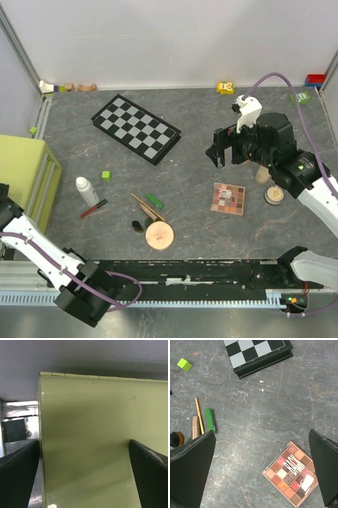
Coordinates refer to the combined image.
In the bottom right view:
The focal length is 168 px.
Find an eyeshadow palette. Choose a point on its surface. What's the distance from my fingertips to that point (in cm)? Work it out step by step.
Where the fingertips would meet: pixel (261, 434), depth ~ 15.0 cm
Eyeshadow palette: pixel (291, 473), depth ~ 37.5 cm
Forward = object depth - fingertip depth = 37.5 - 15.0 = 22.5 cm
Right of the fingertips ~ 6.5 cm
Down from the fingertips ~ 11.4 cm
Distance = sqrt(forward**2 + right**2 + down**2) = sqrt(22.5**2 + 6.5**2 + 11.4**2) = 26.0 cm
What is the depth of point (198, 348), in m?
0.506
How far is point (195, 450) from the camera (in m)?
0.106
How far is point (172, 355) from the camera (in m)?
0.519
